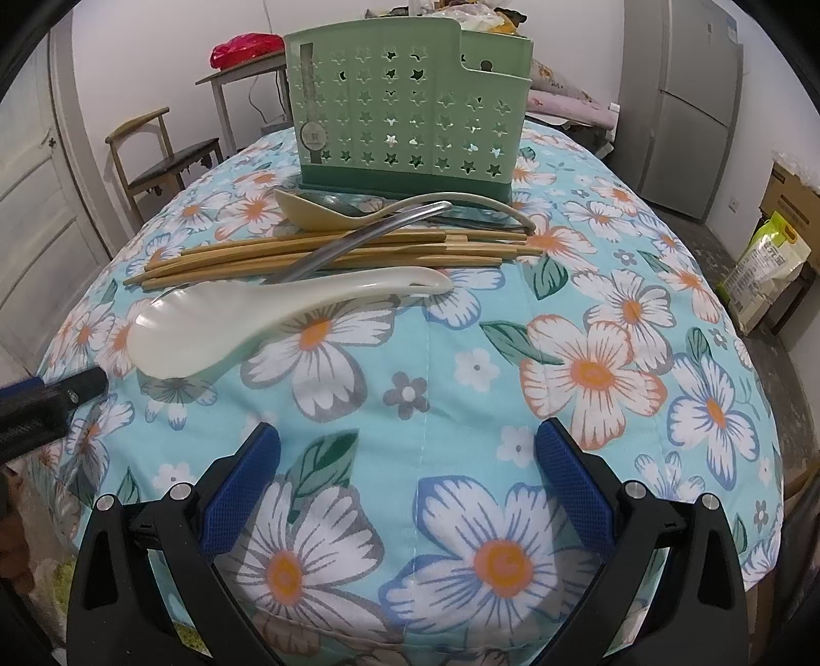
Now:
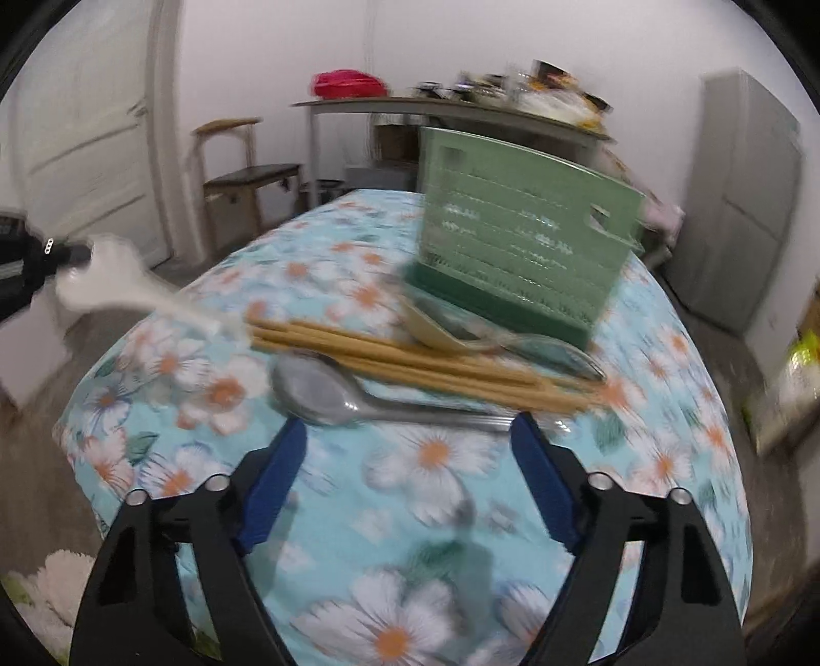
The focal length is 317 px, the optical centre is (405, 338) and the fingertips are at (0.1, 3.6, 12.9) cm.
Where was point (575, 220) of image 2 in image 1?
[449, 66]
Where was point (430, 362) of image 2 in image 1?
[313, 242]
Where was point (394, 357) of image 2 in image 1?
[275, 248]
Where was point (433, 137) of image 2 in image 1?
[288, 43]
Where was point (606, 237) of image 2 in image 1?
[491, 76]
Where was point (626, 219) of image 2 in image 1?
[513, 59]
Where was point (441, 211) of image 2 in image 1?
[310, 106]
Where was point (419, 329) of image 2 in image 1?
[303, 216]
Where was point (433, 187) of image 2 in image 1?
[298, 87]
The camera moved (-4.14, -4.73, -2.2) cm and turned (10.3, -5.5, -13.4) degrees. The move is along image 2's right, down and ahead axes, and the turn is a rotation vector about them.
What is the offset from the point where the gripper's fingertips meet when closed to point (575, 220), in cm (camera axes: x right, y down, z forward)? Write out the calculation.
Same point in image 1: (449, 66)
Lens distortion: too large to triangulate
Estimated depth ≈ 18.3 cm
Right of the camera ≈ 11.6 cm
Down from the camera ≈ -8.1 cm
Offset = (right, down, depth) - fingertips = (11.6, -8.1, 18.3) - (0.1, 3.6, 12.9) = (11.5, -11.7, 5.4) cm
Between the fingers? no
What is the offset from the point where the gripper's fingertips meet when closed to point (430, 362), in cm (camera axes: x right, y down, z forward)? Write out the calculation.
Same point in image 1: (313, 242)
Lens distortion: too large to triangulate
Estimated depth ≈ 20.1 cm
Right of the camera = (x - centre x) × depth / focal length = (430 - 405) × 20.1 / 317 = 1.6 cm
Down from the camera = (y - centre y) × depth / focal length = (362 - 338) × 20.1 / 317 = 1.5 cm
Offset = (right, down, depth) - fingertips = (1.6, 1.5, 20.1) - (0.1, 3.6, 12.9) = (1.5, -2.1, 7.2) cm
Between the fingers? no
